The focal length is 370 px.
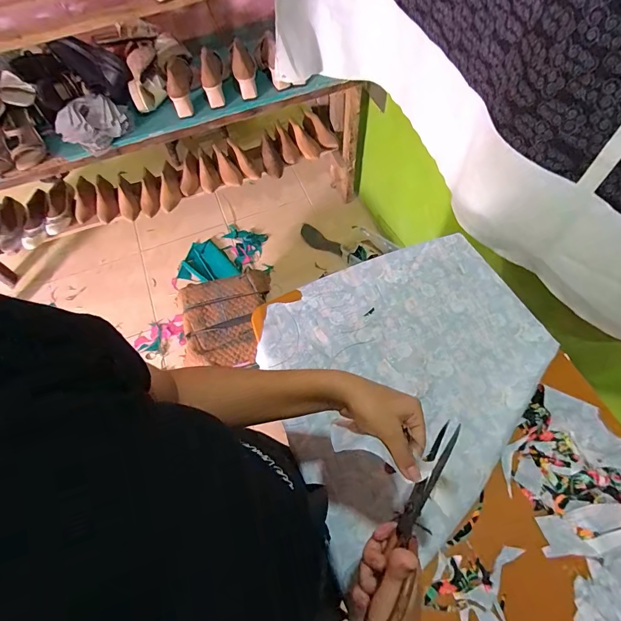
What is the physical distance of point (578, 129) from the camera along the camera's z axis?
23.11 inches

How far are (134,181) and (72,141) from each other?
0.548m

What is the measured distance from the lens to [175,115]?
1160 mm

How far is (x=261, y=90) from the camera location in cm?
117.9

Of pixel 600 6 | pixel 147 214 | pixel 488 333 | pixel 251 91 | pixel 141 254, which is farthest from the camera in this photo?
pixel 141 254

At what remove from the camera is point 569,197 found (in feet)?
2.167

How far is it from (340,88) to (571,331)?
1.015m

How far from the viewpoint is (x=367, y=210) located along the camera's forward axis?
5.738ft

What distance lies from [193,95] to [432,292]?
967 millimetres

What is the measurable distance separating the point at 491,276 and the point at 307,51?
923 mm

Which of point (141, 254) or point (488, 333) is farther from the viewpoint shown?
point (141, 254)

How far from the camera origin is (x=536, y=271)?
2.646 feet

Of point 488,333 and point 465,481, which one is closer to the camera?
point 465,481

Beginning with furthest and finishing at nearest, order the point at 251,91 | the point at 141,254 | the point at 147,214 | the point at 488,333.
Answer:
the point at 141,254 > the point at 147,214 > the point at 251,91 > the point at 488,333

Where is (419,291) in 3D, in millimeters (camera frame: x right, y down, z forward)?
(210, -37, 714)

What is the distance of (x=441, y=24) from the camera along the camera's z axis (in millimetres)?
850

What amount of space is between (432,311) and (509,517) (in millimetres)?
340

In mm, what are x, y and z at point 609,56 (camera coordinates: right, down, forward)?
(410, -348, 509)

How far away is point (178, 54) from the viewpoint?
117.4cm

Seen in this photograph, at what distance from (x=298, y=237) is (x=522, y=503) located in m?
1.302

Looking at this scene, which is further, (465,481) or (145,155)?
(145,155)

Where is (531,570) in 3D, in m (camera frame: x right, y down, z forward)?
(0.304, 0.359, 0.511)

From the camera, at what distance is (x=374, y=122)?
138.0 cm
